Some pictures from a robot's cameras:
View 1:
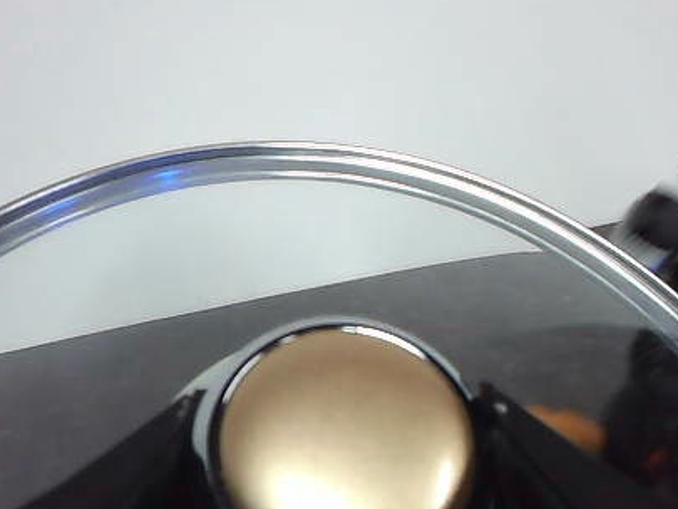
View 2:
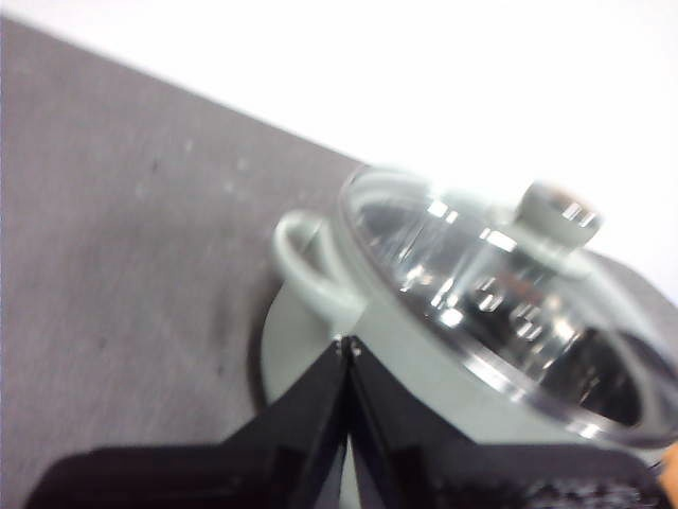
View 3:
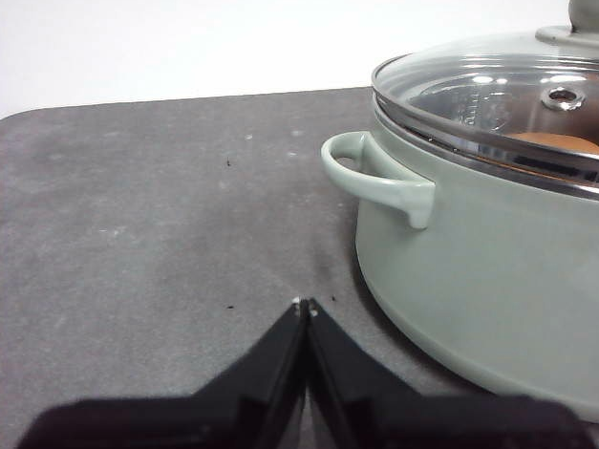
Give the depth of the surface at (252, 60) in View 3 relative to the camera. Its depth is about 71.7 centimeters.
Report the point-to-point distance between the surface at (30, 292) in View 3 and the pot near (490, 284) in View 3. Somewhere around 31.2 centimeters.
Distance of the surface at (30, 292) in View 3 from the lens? Looks like 32.3 centimeters.
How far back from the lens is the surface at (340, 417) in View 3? I'd estimate 7.5 centimeters.
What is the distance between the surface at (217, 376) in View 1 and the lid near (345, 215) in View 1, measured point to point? Estimated: 74.4 centimeters.
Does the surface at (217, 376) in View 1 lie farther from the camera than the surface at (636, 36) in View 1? No.
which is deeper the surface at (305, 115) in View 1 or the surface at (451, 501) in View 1 The surface at (305, 115) in View 1, it's more distant.
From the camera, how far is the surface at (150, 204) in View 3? About 42.8 centimeters from the camera.
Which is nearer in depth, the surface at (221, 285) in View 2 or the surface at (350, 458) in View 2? That's the surface at (350, 458) in View 2.
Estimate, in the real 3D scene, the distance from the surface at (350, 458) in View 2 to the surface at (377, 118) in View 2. About 63.6 centimeters.
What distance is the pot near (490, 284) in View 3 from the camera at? Close to 19.4 centimeters.
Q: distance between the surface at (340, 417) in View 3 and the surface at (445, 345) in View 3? It comes to 16.8 centimeters.
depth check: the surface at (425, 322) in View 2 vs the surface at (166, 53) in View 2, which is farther Farther: the surface at (166, 53) in View 2
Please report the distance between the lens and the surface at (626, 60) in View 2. Maybe 79.8 centimeters.
